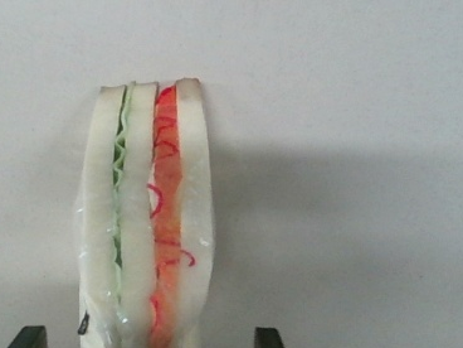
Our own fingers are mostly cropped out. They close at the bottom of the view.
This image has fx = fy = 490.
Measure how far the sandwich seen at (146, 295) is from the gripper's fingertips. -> Straight-line range from the fingertips to the sandwich seen at (146, 295): 1.6 centimeters.
